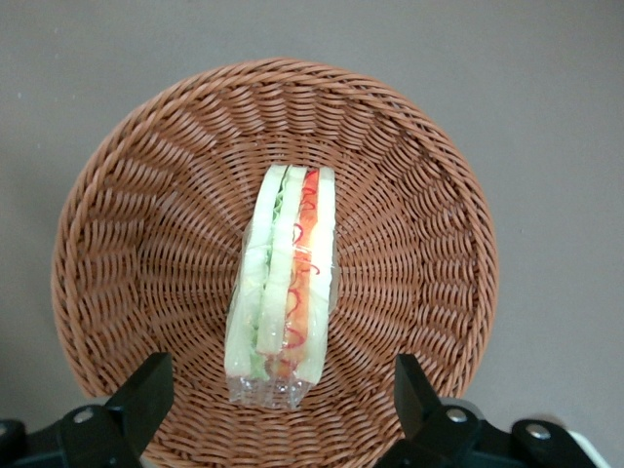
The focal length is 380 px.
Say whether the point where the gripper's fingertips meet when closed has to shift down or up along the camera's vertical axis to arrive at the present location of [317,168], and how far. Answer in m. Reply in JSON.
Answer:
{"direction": "up", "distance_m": 0.105}

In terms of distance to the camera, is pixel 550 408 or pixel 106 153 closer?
pixel 106 153

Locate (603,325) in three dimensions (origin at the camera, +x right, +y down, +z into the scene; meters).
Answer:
(0.262, 0.078, 0.341)

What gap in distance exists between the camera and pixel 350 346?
0.300m

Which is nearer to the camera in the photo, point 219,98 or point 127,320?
point 219,98

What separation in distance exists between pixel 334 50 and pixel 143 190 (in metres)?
0.178

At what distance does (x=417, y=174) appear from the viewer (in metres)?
0.272

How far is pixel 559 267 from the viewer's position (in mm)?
331

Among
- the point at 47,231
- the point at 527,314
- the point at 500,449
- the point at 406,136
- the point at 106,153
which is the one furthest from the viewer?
the point at 527,314

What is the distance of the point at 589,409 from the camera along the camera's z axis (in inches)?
13.67

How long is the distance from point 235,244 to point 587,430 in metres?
0.363

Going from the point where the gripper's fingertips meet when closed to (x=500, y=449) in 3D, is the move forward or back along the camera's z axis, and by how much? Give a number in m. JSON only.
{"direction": "back", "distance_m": 0.066}

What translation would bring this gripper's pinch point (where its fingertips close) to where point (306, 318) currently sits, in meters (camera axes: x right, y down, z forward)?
(0.008, -0.012, 0.029)

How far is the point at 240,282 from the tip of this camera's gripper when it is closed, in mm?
55

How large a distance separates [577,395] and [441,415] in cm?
33.0

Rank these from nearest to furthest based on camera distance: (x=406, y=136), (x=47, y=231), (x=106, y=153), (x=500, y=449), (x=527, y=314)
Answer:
(x=500, y=449), (x=106, y=153), (x=406, y=136), (x=47, y=231), (x=527, y=314)

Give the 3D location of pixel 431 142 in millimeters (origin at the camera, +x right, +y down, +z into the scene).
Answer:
(76, -63, 245)

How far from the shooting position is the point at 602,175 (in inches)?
12.92

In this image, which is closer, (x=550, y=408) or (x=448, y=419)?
(x=448, y=419)

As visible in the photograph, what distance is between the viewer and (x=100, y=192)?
23.5cm

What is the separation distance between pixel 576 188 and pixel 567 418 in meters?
0.210

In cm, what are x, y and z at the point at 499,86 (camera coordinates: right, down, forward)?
(15.3, -12.6, 31.0)

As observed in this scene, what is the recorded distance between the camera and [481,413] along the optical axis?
33.5cm

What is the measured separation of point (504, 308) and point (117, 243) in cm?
31.5

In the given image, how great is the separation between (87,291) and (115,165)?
0.084 m

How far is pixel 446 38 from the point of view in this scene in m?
0.302

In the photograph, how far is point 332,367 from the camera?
11.86 inches
